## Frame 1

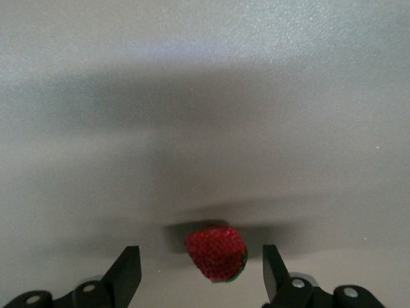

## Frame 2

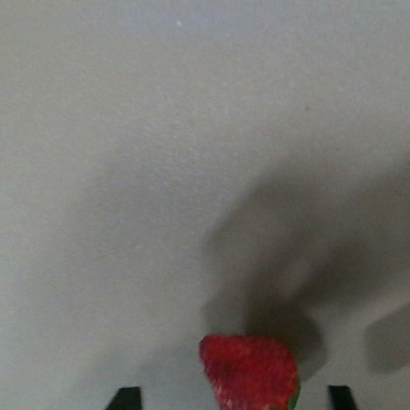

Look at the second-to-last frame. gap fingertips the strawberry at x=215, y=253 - 0.02 m
